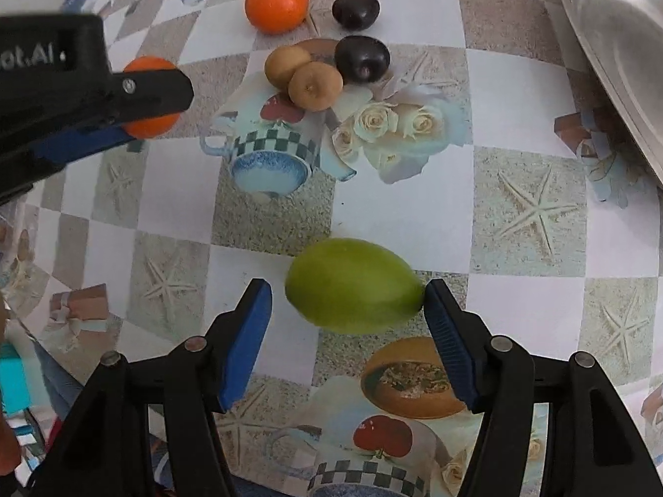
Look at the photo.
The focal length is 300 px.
true width of the oval green fruit located at x=345, y=285 - 3 cm
length (the oval green fruit located at x=345, y=285) - 5 cm
